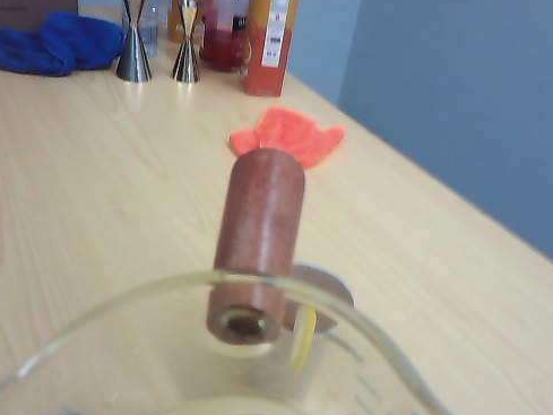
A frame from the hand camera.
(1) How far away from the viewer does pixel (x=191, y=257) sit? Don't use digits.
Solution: fifty-three centimetres
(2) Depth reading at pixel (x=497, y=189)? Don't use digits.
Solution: one hundred eighty-eight centimetres
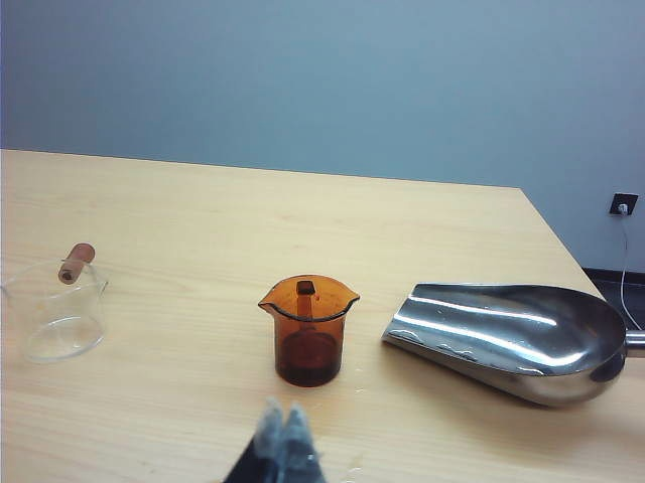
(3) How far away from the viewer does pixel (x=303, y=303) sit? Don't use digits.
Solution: thirty-four centimetres
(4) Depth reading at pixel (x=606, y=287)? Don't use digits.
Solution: two hundred centimetres
